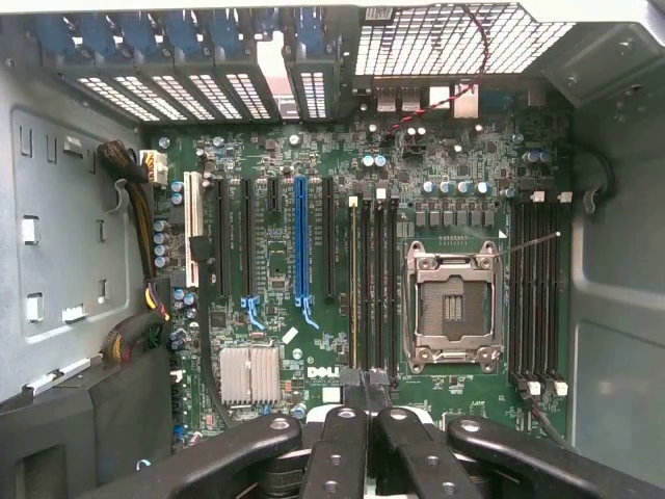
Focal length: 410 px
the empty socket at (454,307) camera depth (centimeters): 32
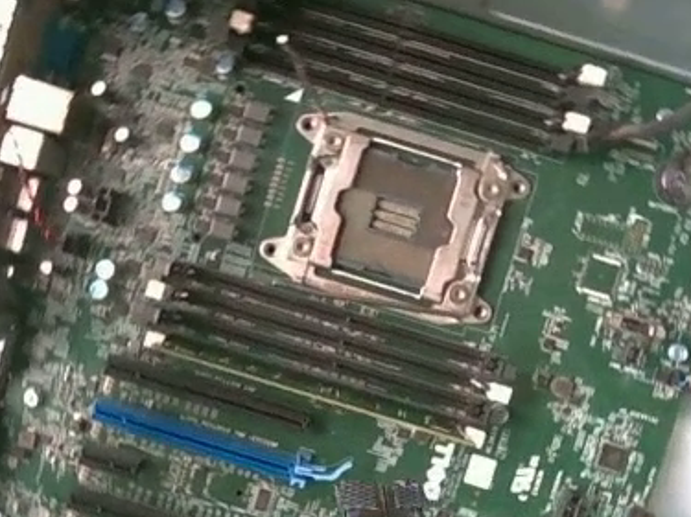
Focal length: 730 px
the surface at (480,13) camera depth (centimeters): 31
